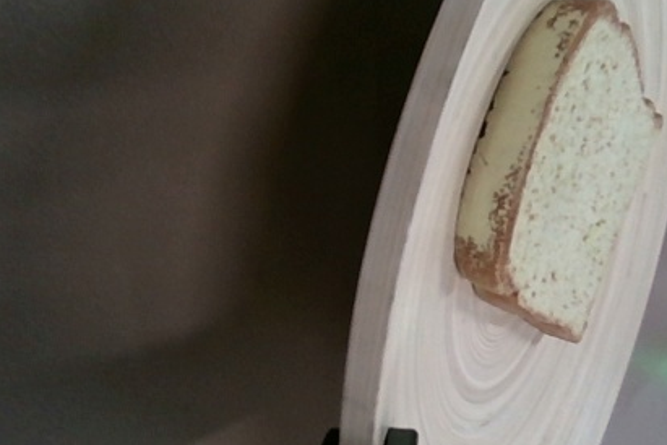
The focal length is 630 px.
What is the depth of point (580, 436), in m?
0.337
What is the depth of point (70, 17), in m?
0.122
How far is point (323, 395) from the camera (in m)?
0.215
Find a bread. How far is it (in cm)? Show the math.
Pixel: (572, 127)
Endpoints: (504, 307), (615, 10)
Size in the image = sqrt((615 - 504)**2 + (307 - 10)**2) = 317 px
Actual size ~ 9.6 cm
Depth = focal length * actual size / size in the image = 630 * 9.6 / 317 = 19.1 cm
